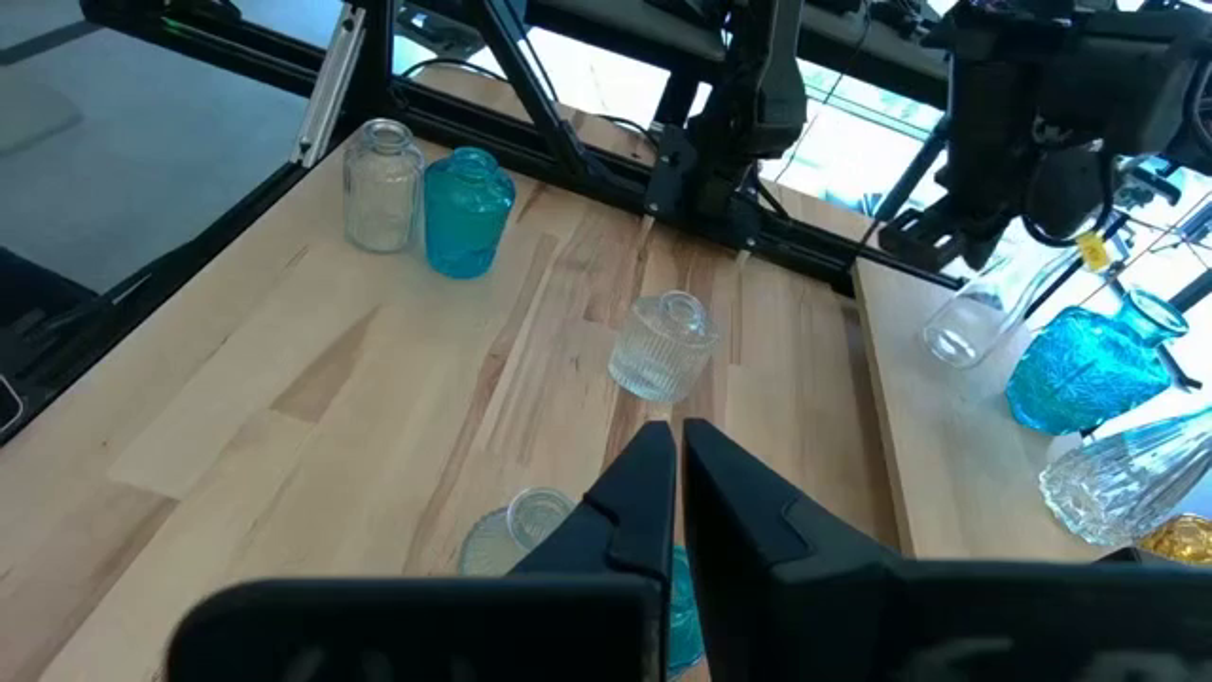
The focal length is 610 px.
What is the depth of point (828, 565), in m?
0.06
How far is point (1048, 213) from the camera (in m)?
0.42
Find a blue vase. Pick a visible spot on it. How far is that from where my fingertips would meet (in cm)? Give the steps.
Where the fingertips would meet: at (678, 447), depth ≈ 10.9 cm
Blue vase: at (1091, 372), depth ≈ 46.5 cm
Forward = object depth − fingertip depth = 46.5 − 10.9 = 35.6 cm
Right of the fingertips ≈ 35.2 cm
Down from the fingertips ≈ 0.4 cm
Straight-line distance = √(forward² + right² + down²) = √(35.6² + 35.2² + 0.4²) = 50.1 cm
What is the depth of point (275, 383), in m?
0.40
